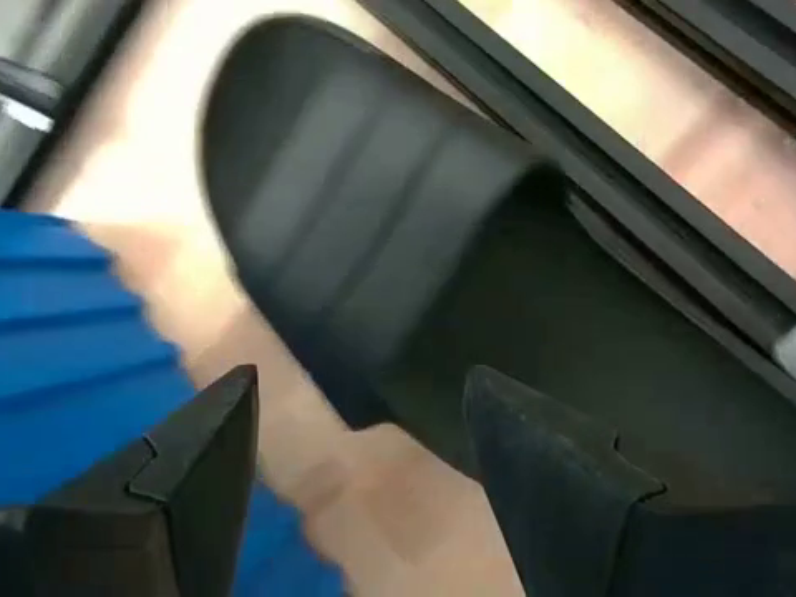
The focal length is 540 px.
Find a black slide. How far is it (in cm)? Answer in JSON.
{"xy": [431, 264], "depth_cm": 16.0}
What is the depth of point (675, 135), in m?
0.18
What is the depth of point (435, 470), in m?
0.22
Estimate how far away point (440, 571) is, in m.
0.22
